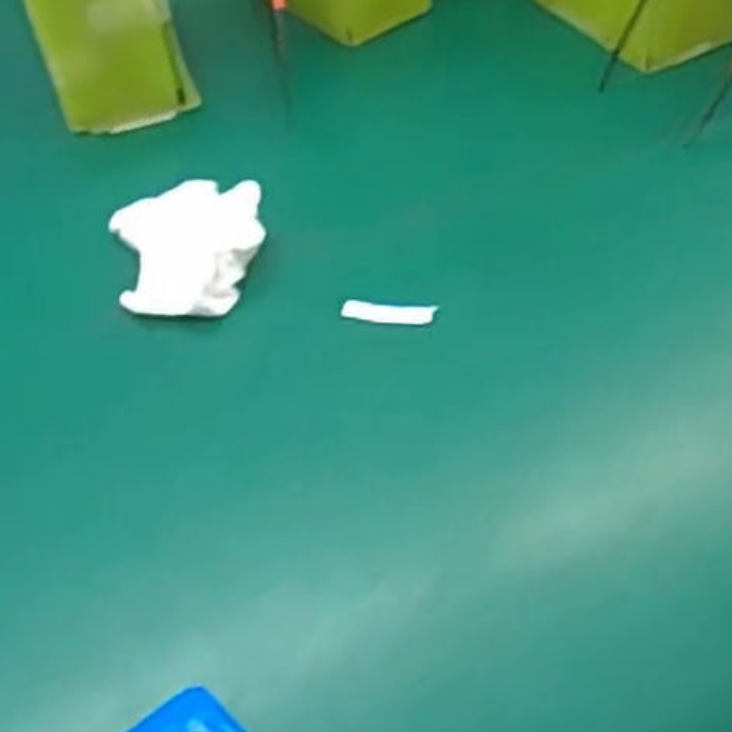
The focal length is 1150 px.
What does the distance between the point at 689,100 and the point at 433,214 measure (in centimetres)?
18.6

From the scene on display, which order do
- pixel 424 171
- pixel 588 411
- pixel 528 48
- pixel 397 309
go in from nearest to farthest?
1. pixel 588 411
2. pixel 397 309
3. pixel 424 171
4. pixel 528 48

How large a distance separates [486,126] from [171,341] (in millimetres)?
239

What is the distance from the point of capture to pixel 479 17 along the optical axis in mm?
769

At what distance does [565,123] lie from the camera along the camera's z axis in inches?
26.72

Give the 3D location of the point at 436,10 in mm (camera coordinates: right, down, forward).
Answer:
(48, -241, 775)

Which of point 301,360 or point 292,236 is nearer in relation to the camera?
point 301,360

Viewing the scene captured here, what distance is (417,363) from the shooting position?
1.814 ft

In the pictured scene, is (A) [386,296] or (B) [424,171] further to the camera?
(B) [424,171]

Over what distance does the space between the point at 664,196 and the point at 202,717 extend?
40.2 cm

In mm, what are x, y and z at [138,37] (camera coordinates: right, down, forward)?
(-131, -191, 680)

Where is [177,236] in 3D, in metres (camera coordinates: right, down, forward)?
(-0.095, -0.066, 0.596)

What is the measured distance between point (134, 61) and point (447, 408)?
30.4 cm

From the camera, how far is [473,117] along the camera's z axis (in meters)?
0.694

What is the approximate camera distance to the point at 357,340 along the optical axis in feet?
1.860

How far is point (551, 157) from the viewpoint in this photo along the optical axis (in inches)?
25.82

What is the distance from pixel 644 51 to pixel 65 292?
36.9cm

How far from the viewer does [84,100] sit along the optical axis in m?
0.694

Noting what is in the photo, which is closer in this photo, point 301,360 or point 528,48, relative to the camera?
point 301,360

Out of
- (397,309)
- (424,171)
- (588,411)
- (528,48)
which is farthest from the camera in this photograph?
(528,48)

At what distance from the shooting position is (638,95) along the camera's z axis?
688mm

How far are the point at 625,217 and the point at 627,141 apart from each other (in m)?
0.068

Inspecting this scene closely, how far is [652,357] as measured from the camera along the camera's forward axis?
54.2 cm
